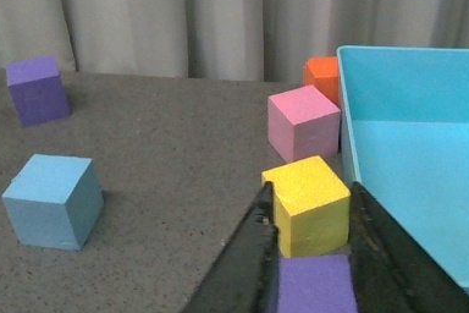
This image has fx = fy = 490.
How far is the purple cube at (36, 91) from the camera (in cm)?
62.6
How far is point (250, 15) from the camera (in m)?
0.66
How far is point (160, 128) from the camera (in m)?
0.60
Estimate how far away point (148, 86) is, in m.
0.69
